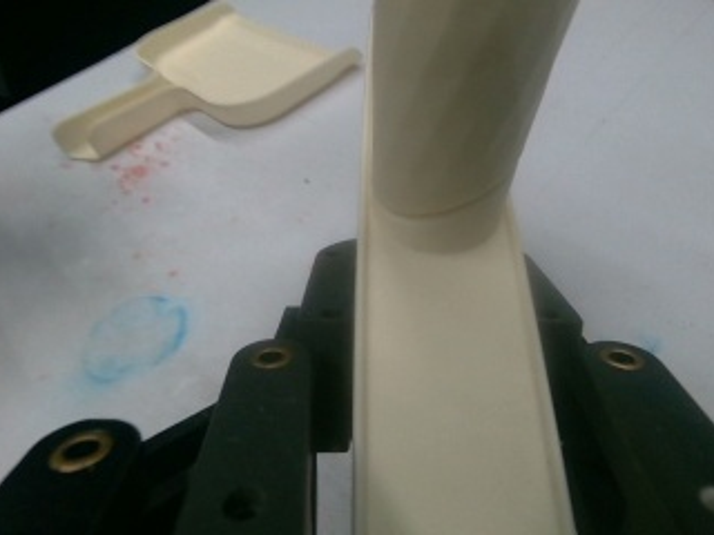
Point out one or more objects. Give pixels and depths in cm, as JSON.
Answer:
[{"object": "cream handle", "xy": [454, 391], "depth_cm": 7.2}]

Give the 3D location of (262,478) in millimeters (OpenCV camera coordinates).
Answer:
(-10, 22, 52)

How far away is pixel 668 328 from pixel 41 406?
0.821 ft

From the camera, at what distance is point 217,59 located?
0.386m

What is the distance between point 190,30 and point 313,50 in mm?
126

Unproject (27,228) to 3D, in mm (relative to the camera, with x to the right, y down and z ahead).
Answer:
(-193, -23, 291)

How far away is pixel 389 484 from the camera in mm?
64

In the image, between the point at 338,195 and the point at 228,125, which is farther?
the point at 228,125

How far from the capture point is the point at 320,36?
14.91 inches

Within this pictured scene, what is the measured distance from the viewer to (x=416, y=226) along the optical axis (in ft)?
0.291

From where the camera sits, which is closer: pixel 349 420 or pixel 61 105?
pixel 349 420

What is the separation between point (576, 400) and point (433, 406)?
0.070 feet

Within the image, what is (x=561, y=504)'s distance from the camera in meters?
0.061

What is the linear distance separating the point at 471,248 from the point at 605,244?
13.9cm

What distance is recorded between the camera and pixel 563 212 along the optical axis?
0.215 metres

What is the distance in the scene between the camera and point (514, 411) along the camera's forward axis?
69mm

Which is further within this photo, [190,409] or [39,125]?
[39,125]

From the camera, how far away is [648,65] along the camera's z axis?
272 millimetres
